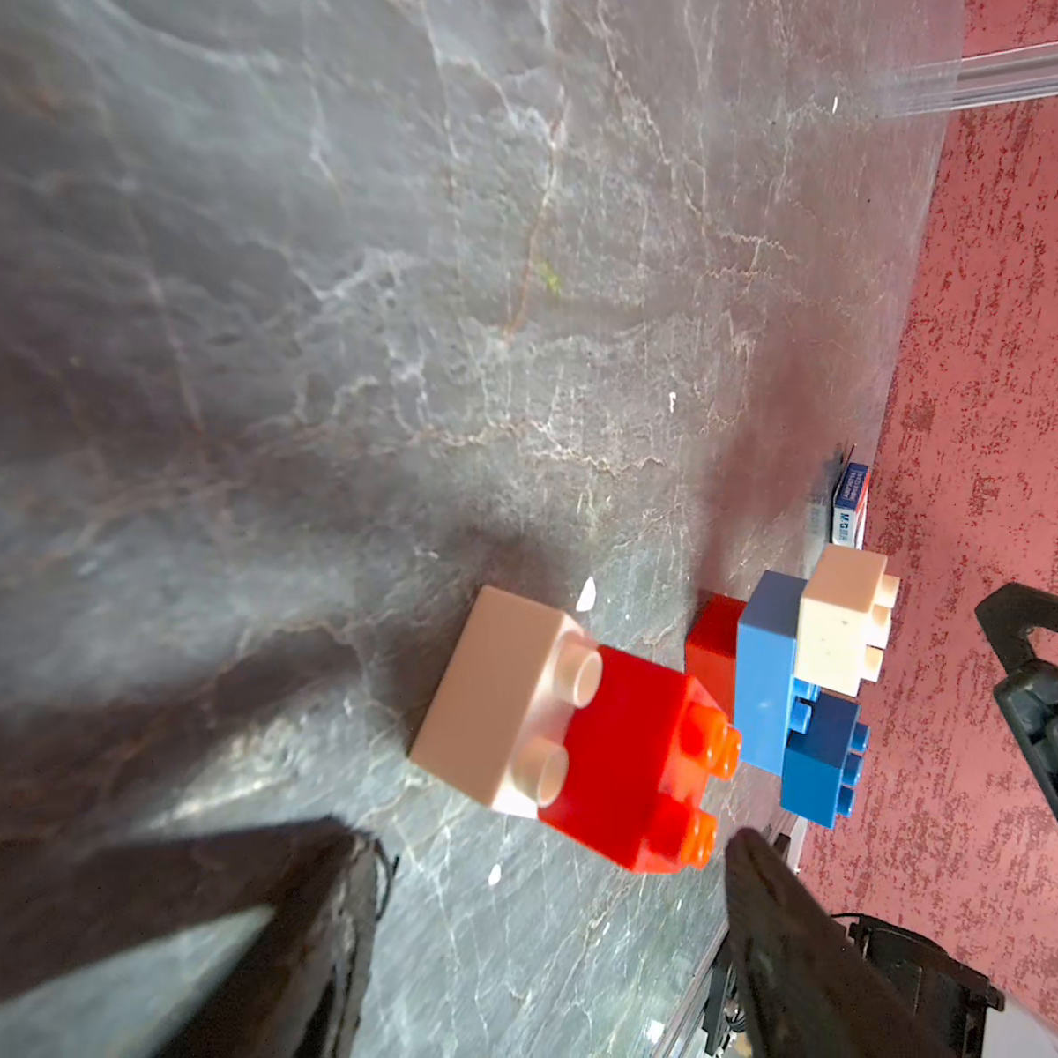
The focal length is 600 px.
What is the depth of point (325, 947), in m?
0.07
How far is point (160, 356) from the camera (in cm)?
6.0
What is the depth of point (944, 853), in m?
0.69
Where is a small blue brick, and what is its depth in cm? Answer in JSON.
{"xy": [768, 622], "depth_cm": 20.0}
